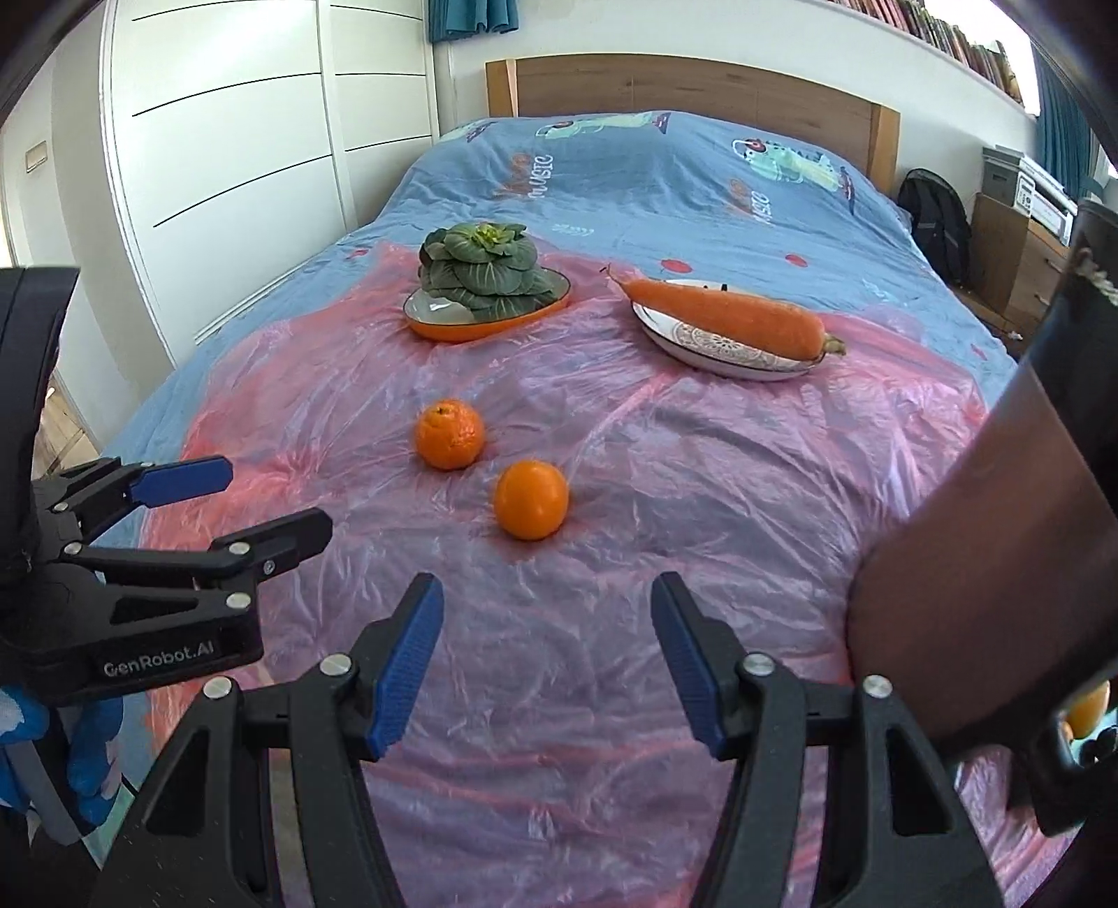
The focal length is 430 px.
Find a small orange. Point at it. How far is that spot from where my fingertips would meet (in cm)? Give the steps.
Where the fingertips would meet: at (549, 587), depth ≈ 12.9 cm
Small orange: at (448, 430), depth ≈ 25.4 cm
Forward = object depth − fingertip depth = 25.4 − 12.9 = 12.5 cm
Right of the fingertips ≈ -6.0 cm
Down from the fingertips ≈ -5.9 cm
Straight-line distance = √(forward² + right² + down²) = √(12.5² + (-6.0)² + (-5.9)²) = 15.1 cm
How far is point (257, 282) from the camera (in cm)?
84.4
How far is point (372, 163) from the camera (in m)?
1.089
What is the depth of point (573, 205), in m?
0.758
